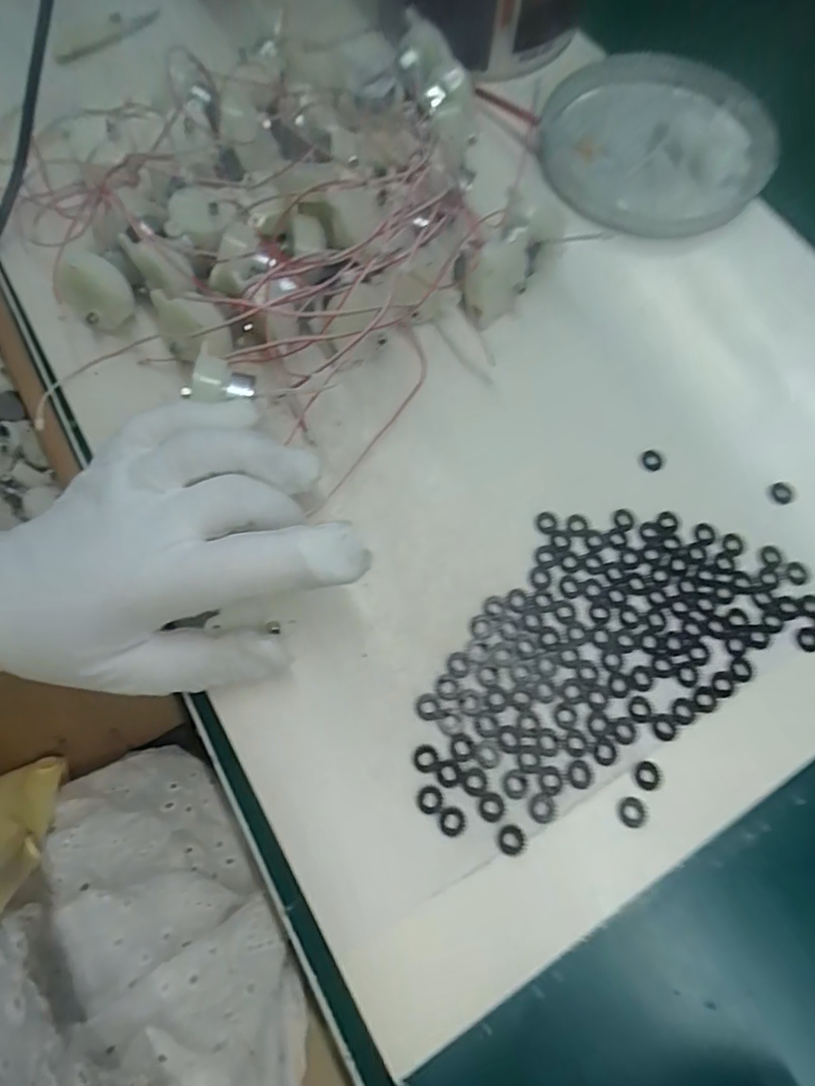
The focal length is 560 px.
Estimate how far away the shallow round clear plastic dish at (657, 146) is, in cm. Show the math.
Edges: (537, 146), (779, 146)
Real size ≈ 14.4 cm
Size in the image = 779 - 537 = 242 px
Depth = focal length * real size / size in the image = 560 * 14.4 / 242 = 33.3 cm
